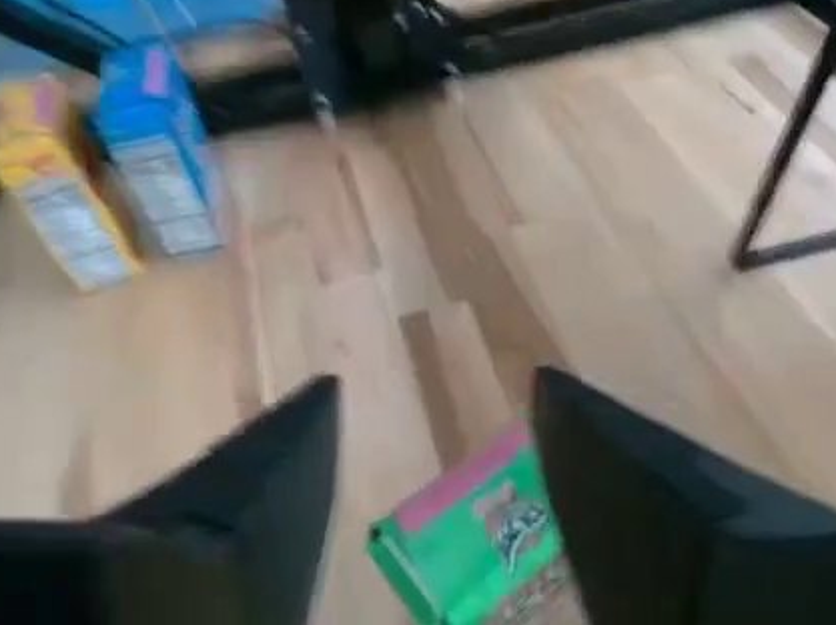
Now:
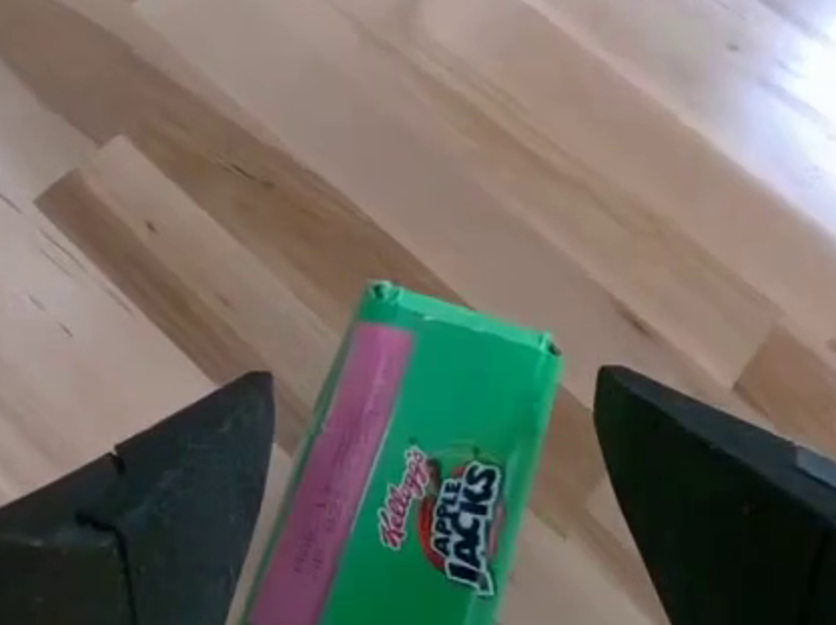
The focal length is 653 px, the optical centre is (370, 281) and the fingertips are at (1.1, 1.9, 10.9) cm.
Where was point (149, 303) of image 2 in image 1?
[429, 405]
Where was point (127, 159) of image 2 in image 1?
[462, 316]
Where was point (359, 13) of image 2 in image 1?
[670, 290]
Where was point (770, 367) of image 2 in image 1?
out of view
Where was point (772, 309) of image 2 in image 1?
out of view
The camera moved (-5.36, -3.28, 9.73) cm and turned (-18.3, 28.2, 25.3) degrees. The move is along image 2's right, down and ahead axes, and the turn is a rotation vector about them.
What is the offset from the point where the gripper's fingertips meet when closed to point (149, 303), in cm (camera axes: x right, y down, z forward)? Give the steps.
Same point in image 1: (429, 405)
Lens distortion: small
Corrected for the turn = (429, 405) rotated by (18.3, -28.2, -25.3) degrees = (105, 234)
Shift in y = 234 - 303 = -69 px
Pixels from centre = 234 - 281 = -47 px
Depth = (focal length * move down - pixels from centre * move ahead) / shift = (653 * (-3.28) - (-47) * 9.73) / (-69) = (-2141.84 - (-457.31)) / (-69) = -1684.53 / (-69) = 24.4 cm
Right of the camera = (x - centre x) * depth / focal length = (149 - 370) * 24.4 / 653 = -8.3 cm
Down from the camera = (y - centre y) * depth / focal length = (303 - 281) * 24.4 / 653 = 0.8 cm
Offset = (right, down, depth) - fingertips = (-8.3, 0.8, 24.4) - (1.1, 1.9, 10.9) = (-9.4, -1.1, 13.5) cm
Between the fingers? no
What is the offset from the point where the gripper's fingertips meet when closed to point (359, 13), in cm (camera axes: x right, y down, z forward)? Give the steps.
Same point in image 1: (670, 290)
Lens distortion: small
Corrected for the turn = (670, 290) rotated by (18.3, -28.2, -25.3) degrees = (275, 27)
Shift in x = 275 - 359 = -84 px
Pixels from centre = 275 - 370 = -95 px
Depth = (focal length * move right - pixels from centre * move ahead) / shift = (653 * (-5.36) - (-95) * 9.73) / (-84) = (-3500.08 - (-924.35)) / (-84) = -2575.73 / (-84) = 30.7 cm
Right of the camera = (x - centre x) * depth / focal length = (359 - 370) * 30.7 / 653 = -0.5 cm
Down from the camera = (y - centre y) * depth / focal length = (13 - 281) * 30.7 / 653 = -12.6 cm
Offset = (right, down, depth) - fingertips = (-0.5, -12.6, 30.7) - (1.1, 1.9, 10.9) = (-1.6, -14.5, 19.8) cm
Between the fingers? no
